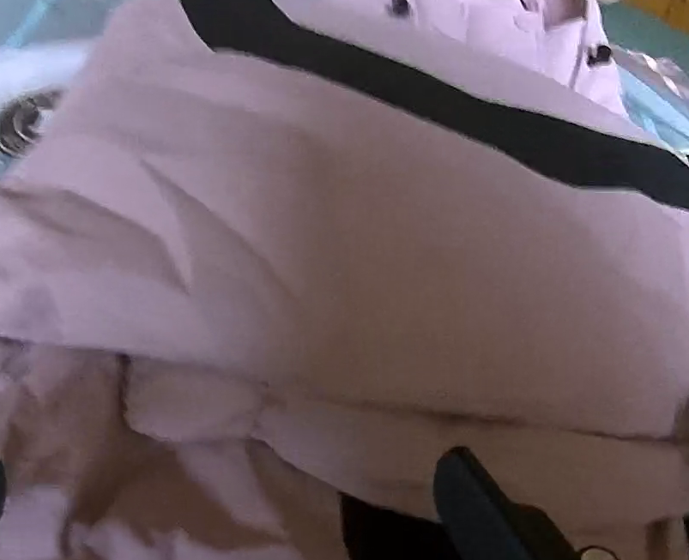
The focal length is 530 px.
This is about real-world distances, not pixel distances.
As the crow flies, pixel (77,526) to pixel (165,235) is 0.080 m.
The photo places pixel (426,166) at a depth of 0.169 m.
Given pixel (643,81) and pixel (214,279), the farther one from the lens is pixel (643,81).
